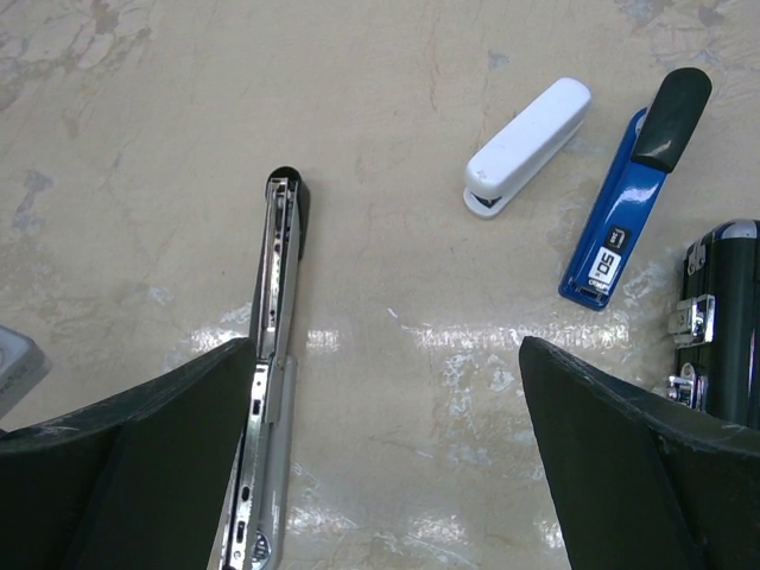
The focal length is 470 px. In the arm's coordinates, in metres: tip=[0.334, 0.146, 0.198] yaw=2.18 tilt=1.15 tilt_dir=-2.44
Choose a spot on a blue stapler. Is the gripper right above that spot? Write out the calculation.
Blue stapler: pixel (658, 133)
Going straight down, the gripper lands at: (441, 386)
Error right in the image ≈ 0.137 m
Error up in the image ≈ 0.139 m
Image right, in the arm's axes = (cos(yaw), sin(yaw)) = (cos(2.18), sin(2.18)) = (-0.572, 0.820)
Image up, in the arm's axes = (-sin(yaw), cos(yaw)) = (-0.820, -0.572)
Move = error right · image right + error up · image up = 0.137 · (-0.572, 0.820) + 0.139 · (-0.820, -0.572) = (-0.192, 0.033) m
Goal = tip + move = (0.334, 0.146) + (-0.192, 0.033) = (0.142, 0.179) m
Distance to move = √((-0.192)² + 0.033²) = 0.195 m
Lined up (within 0.02 m)? 0.195 ≥ 0.02, so no
